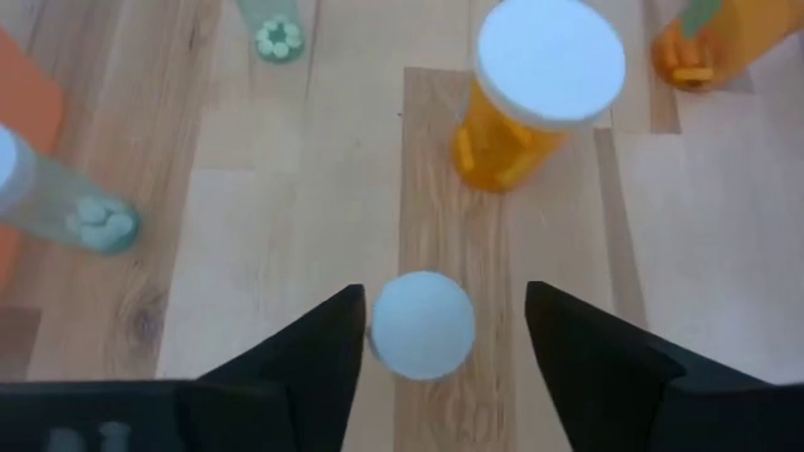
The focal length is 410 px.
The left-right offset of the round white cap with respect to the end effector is 0.6 centimetres to the left.
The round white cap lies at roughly 9.7 centimetres from the camera.
